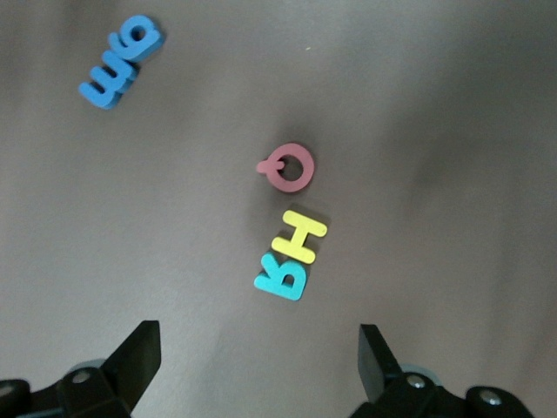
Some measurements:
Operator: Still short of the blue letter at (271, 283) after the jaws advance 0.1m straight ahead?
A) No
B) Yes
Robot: A
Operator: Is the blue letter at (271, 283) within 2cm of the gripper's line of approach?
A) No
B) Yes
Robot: B
